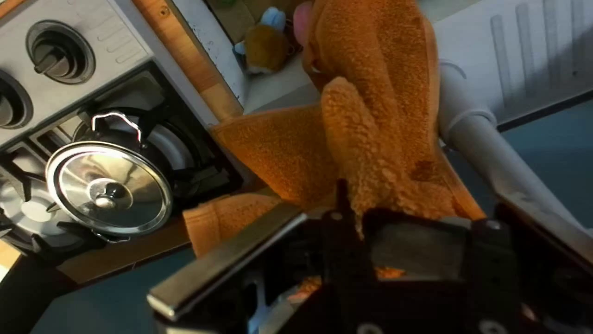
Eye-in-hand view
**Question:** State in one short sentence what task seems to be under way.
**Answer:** The gripper seems to be handling an orange cloth near a sink.

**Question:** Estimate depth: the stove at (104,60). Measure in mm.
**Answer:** The stove at (104,60) sits 256 mm from the camera.

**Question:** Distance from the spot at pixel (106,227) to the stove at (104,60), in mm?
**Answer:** Straight-line distance, the stove at (104,60) to the spot at pixel (106,227): 144 mm.

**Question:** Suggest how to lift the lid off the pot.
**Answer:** Grip the knob at its center and lift straight up.

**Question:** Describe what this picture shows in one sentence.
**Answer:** A gripper is at an orange towel in a toy-like kitchen scene, with a lidded metal pot on a stove to the left and a white sink area with a grey pipe-like faucet to the right.

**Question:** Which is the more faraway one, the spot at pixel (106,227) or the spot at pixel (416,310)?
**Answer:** For the spot at pixel (106,227) versus the spot at pixel (416,310), the deeper object is the spot at pixel (106,227).

